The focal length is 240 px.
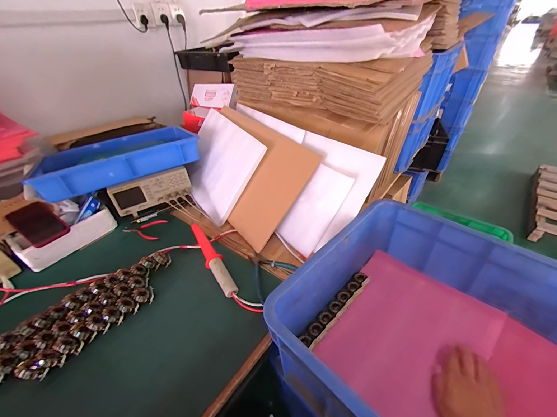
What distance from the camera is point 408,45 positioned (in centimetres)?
54.5

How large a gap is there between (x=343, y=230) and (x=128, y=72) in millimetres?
1191

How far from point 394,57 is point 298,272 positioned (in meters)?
0.473

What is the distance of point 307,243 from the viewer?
59.8 cm

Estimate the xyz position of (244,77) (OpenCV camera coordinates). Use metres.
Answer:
(-0.102, -0.390, 0.716)

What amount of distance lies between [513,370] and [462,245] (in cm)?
25.0

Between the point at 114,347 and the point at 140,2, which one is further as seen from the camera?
the point at 140,2

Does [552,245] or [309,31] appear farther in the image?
[552,245]

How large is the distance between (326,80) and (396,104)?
0.184m

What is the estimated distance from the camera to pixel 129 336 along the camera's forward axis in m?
0.467

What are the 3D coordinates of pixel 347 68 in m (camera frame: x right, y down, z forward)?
(0.145, -0.294, 0.509)

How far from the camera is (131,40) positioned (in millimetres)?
1022

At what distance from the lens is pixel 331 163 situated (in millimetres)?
585

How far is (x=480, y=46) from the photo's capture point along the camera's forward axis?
56.99 inches

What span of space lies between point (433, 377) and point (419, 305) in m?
0.146

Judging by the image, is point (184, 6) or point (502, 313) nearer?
point (502, 313)

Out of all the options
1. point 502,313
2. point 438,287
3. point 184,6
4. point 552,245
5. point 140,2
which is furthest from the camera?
point 552,245

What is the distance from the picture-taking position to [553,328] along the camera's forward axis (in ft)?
1.459

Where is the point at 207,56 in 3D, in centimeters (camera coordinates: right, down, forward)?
(-30.9, -66.4, 105.5)

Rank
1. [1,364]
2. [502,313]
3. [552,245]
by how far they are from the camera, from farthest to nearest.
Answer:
1. [552,245]
2. [502,313]
3. [1,364]

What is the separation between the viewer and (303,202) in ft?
2.009

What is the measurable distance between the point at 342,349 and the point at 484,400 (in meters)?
0.225

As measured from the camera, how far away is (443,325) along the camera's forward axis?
0.516 m
